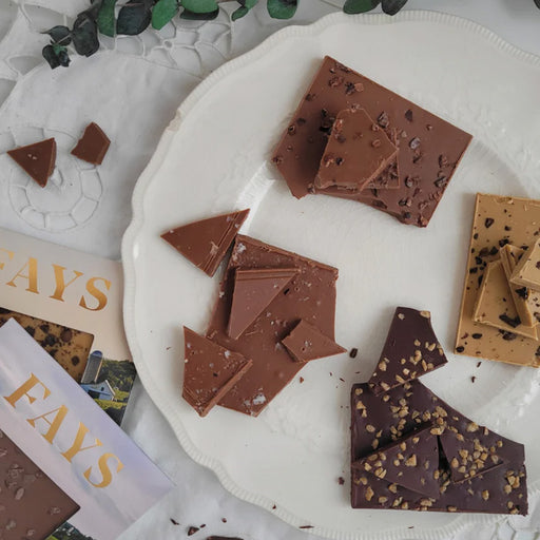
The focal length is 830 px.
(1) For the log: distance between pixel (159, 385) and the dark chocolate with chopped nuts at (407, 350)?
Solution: 121mm
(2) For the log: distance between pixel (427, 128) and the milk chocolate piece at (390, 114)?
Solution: 19mm
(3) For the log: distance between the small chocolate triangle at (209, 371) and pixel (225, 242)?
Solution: 62mm
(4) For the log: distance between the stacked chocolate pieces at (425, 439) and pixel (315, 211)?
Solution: 122mm
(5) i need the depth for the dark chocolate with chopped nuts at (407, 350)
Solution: 397mm
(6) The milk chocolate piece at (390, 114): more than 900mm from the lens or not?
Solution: no
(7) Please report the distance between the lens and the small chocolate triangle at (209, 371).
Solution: 393mm
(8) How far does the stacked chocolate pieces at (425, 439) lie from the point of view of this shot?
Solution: 397mm
